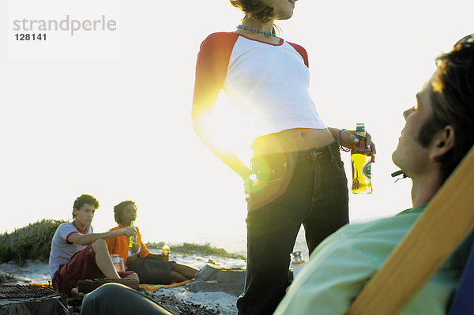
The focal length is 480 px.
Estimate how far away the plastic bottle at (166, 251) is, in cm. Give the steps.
Edge pixels: (165, 243), (165, 260)
Physical span ~ 29.0 cm
Span in pixels = 260 - 243 = 17 px
Distance = focal length * physical span / span in pixels = 480 * 29.0 / 17 = 818.8 cm
